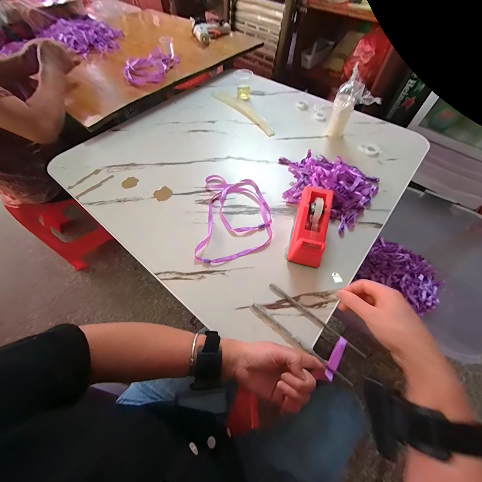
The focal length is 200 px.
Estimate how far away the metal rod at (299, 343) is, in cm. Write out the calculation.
Endpoints: (253, 303), (351, 387)
True span: about 20.6 cm
Span in pixels = sqrt((351 - 253)^2 + (387 - 303)^2) = 129 px
Depth = focal length * true span / span in pixels = 200 * 20.6 / 129 = 31.9 cm
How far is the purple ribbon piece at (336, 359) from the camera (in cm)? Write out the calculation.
Endpoints: (344, 338), (327, 378)
True span: about 6.6 cm
Span in pixels = sqrt((344 - 327)^2 + (378 - 338)^2) = 43 px
Depth = focal length * true span / span in pixels = 200 * 6.6 / 43 = 30.7 cm
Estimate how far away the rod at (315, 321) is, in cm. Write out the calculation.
Endpoints: (269, 284), (367, 358)
True span: about 20.9 cm
Span in pixels = sqrt((367 - 269)^2 + (358 - 284)^2) = 123 px
Depth = focal length * true span / span in pixels = 200 * 20.9 / 123 = 34.0 cm
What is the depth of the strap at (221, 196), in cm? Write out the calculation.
Endpoints: (217, 175), (217, 265)
True span: about 20.1 cm
Span in pixels = 265 - 175 = 90 px
Depth = focal length * true span / span in pixels = 200 * 20.1 / 90 = 44.7 cm
